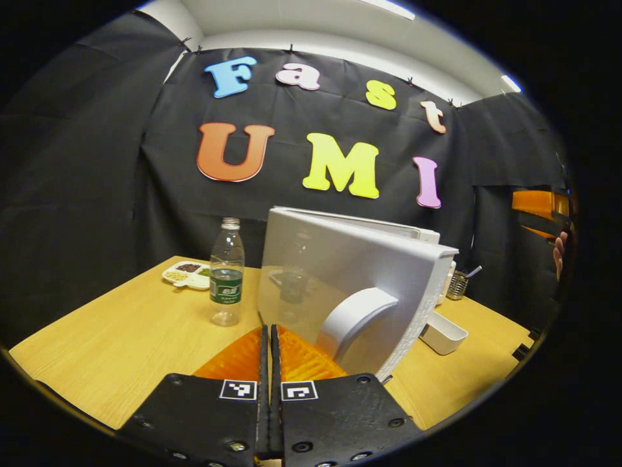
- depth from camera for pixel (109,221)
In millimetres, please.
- Approx. 451 mm.
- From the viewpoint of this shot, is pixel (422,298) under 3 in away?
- No.
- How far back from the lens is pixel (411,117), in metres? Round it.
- Approx. 0.85 m.
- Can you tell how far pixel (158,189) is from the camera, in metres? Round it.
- Approx. 0.61 m.
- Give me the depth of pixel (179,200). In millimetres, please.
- Approx. 637 mm.
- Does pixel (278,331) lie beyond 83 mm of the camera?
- Yes.
